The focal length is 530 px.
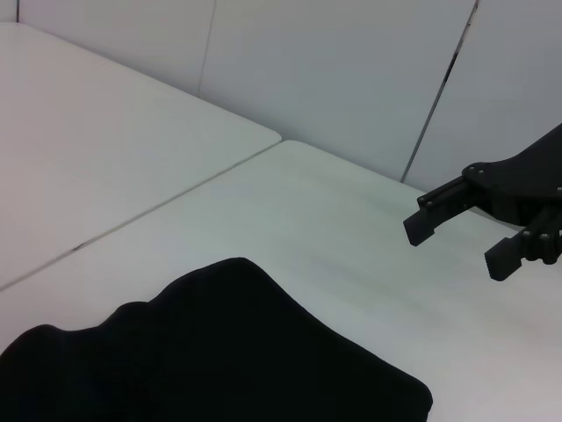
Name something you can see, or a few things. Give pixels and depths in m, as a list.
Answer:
- shirt (219,360): 0.400 m

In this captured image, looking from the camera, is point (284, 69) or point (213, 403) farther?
point (284, 69)

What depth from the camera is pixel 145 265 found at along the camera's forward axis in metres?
0.49

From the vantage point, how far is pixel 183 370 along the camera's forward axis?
38.3 cm

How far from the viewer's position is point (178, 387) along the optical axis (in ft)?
1.21

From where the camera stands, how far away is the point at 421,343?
0.50 metres

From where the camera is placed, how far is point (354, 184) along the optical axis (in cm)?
79.1

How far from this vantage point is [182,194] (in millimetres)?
624

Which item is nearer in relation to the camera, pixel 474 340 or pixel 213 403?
pixel 213 403

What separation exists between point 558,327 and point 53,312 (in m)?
0.51

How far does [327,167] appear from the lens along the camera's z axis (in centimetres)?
82.3

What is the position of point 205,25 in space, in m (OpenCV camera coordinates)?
(-0.117, -0.317, 0.902)

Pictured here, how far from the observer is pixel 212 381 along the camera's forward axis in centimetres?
38.1

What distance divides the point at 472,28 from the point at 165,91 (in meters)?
0.49

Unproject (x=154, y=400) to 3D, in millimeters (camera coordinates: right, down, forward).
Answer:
(-80, 123, 356)

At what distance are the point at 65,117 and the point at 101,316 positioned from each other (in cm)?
39.3

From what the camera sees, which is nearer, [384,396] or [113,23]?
[384,396]

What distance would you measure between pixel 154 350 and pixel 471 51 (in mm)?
611
